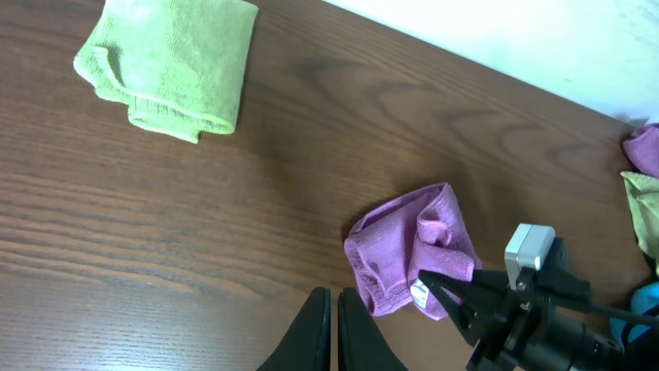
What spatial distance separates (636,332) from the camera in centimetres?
45.7

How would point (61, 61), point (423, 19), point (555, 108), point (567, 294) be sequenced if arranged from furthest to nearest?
1. point (555, 108)
2. point (423, 19)
3. point (61, 61)
4. point (567, 294)

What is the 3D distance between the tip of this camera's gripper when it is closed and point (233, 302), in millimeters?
258

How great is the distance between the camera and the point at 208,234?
32.4 centimetres

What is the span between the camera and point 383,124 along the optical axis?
1.356 feet

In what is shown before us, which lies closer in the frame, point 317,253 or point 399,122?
point 317,253

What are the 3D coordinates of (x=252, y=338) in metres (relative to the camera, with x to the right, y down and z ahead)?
(-0.077, 0.148, 0.323)

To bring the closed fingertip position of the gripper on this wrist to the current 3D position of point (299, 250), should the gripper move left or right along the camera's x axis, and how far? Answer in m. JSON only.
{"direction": "left", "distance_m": 0.034}

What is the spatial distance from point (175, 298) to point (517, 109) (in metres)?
0.51

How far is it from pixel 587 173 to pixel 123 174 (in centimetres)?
64.5

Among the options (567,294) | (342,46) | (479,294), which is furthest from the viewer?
(342,46)

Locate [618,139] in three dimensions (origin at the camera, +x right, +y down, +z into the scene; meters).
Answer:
(0.498, -0.081, 0.576)

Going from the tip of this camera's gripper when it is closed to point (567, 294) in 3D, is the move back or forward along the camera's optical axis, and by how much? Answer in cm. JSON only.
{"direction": "forward", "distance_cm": 12.9}

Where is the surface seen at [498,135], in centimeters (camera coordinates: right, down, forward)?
(23.9, -7.3, 47.9)

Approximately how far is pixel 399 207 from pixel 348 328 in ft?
1.10

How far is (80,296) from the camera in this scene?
0.28 m

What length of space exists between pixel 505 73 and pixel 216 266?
0.48 meters

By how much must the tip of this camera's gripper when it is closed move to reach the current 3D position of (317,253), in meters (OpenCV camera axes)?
(-0.015, 0.038, 0.263)

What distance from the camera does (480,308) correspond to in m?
0.28

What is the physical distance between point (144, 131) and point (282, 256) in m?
0.18

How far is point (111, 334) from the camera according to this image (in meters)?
0.28

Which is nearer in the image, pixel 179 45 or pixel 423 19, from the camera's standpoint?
pixel 179 45

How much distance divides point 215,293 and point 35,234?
156mm

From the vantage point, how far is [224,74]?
12.67 inches

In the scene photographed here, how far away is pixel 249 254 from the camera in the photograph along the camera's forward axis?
1.098 feet

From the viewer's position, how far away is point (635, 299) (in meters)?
0.51

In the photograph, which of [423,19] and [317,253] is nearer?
[317,253]
